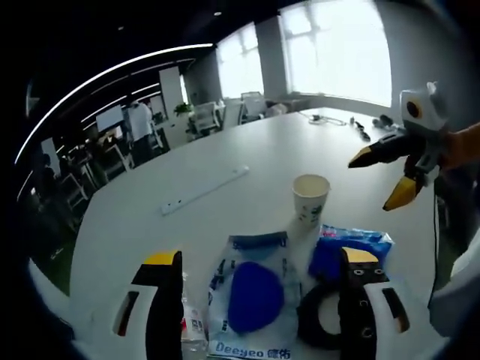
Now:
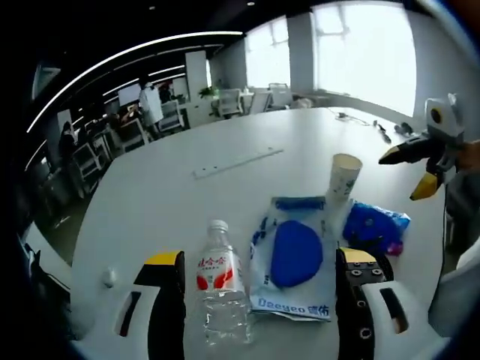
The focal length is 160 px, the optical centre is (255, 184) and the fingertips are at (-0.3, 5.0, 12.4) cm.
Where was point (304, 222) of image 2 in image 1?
[263, 263]
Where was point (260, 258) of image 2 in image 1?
[219, 303]
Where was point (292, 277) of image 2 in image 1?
[251, 322]
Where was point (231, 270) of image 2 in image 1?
[185, 320]
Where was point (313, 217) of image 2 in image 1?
[273, 256]
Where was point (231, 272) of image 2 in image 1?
[185, 322]
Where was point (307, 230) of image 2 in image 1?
[266, 272]
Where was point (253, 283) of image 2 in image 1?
[211, 329]
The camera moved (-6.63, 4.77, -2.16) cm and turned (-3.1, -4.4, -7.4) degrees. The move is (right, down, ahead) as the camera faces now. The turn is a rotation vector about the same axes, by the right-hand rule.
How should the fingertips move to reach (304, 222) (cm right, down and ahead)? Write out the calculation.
Match in image 1: (263, 263)
Lens distortion: too large to triangulate
Depth by eye ≈ 25.7 cm
Right of the camera ≈ 8.3 cm
Down from the camera ≈ 6.4 cm
From the fingertips = (right, down, depth) - fingertips = (8.3, 6.4, 25.7) - (-0.3, 5.0, 12.4) = (8.6, 1.4, 13.3) cm
Between the fingers? no
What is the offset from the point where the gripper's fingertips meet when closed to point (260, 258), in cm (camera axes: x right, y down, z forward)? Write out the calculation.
Match in image 1: (219, 303)
Lens distortion: too large to triangulate
Depth by eye ≈ 21.2 cm
Right of the camera ≈ 0.8 cm
Down from the camera ≈ 10.6 cm
From the fingertips = (right, down, depth) - fingertips = (0.8, 10.6, 21.2) - (-0.3, 5.0, 12.4) = (1.1, 5.6, 8.8) cm
Between the fingers? no
